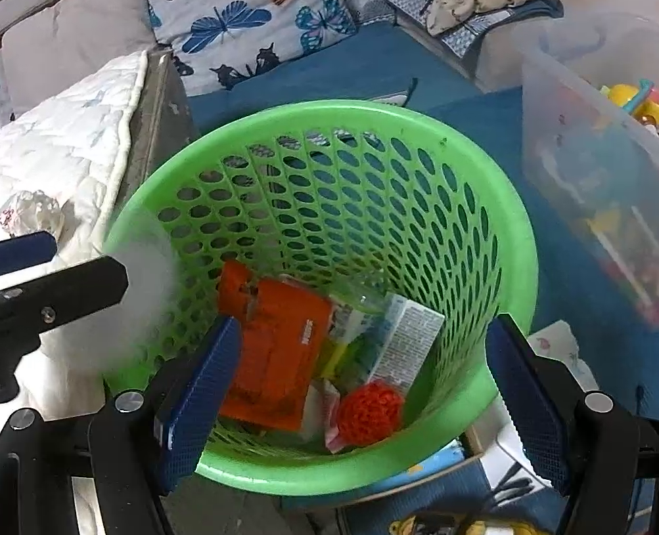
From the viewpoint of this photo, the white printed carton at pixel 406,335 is 34.6 cm away.
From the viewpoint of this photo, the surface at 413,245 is 36.4 cm away.
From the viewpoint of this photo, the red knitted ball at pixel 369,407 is 31.2 cm away.
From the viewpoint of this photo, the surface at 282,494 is 15.6 cm away.
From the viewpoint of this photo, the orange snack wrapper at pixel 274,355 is 29.5 cm away.
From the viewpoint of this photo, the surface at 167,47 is 99.2 cm away.
